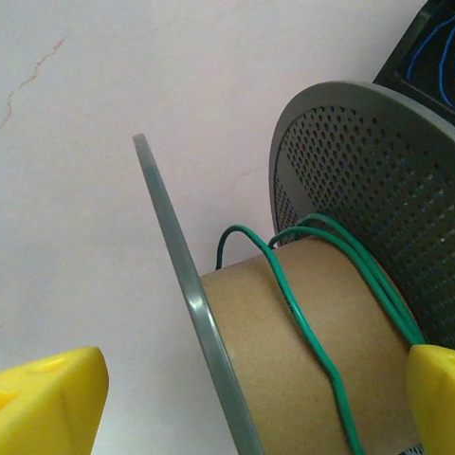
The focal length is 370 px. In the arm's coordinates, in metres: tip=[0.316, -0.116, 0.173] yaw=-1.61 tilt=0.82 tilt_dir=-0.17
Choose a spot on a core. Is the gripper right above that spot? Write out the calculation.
Core: at (259, 360)
Spot straight below the gripper: (249, 365)
Offset right in the image: about 0.003 m
Offset up in the image: about 0.002 m
Image right, in the arm's axes = (cos(yaw), sin(yaw)) = (cos(-1.61), sin(-1.61)) = (-0.039, -0.999)
Image up, in the arm's axes = (-sin(yaw), cos(yaw)) = (0.999, -0.039)
Move = offset right * image right + offset up * image up = 0.003 * (-0.039, -0.999) + 0.002 * (0.999, -0.039) = (0.002, -0.003) m
Goal = tip + move = (0.316, -0.116) + (0.002, -0.003) = (0.318, -0.119) m
Length of the move = sqrt(0.002^2 + (-0.003)^2) = 0.004 m
Lined up (within 0.02 m)? 0.004 < 0.02, so yes
